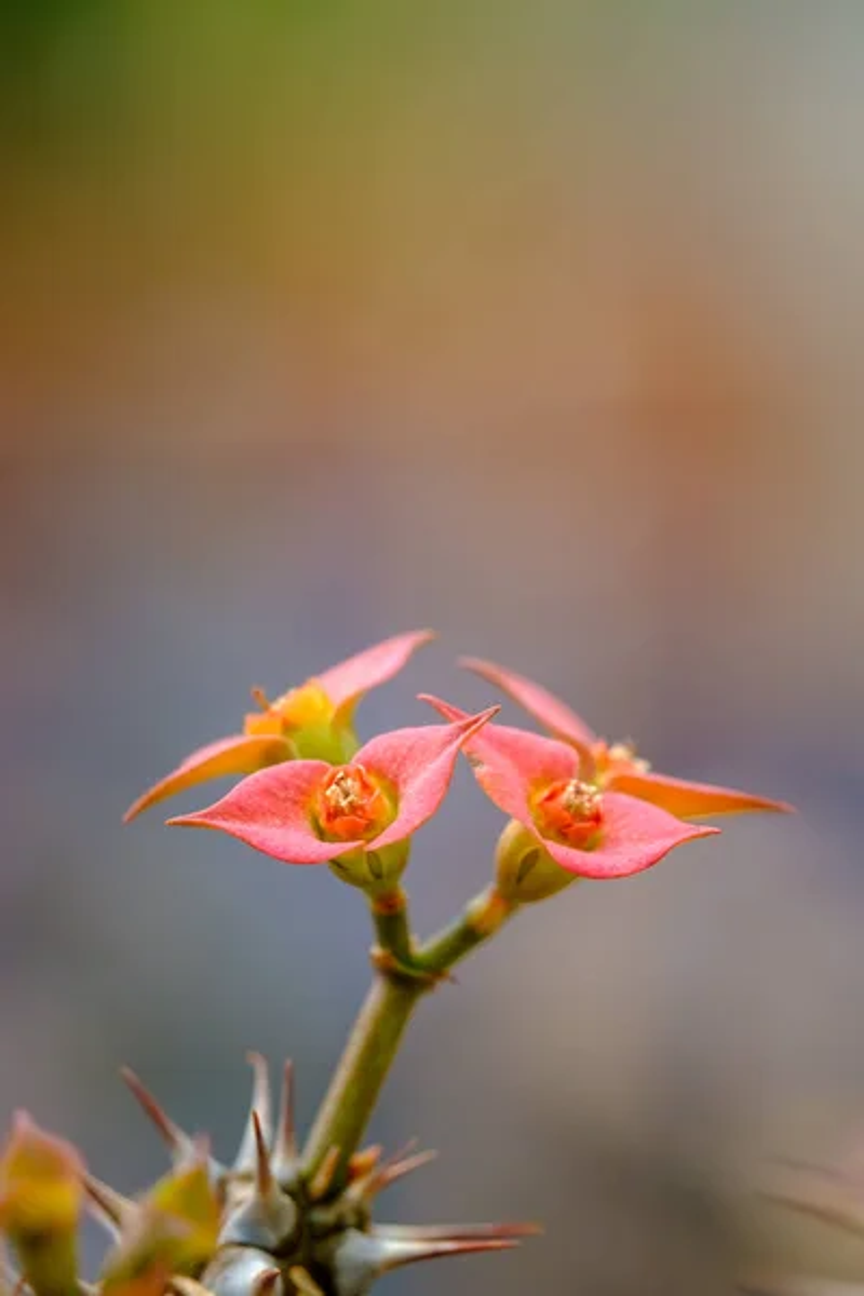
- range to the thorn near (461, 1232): 4.0 inches
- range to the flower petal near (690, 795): 4.2 inches
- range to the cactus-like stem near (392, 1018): 4.1 inches
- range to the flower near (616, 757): 4.5 inches
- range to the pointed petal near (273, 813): 3.8 inches
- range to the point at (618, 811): 4.0 inches
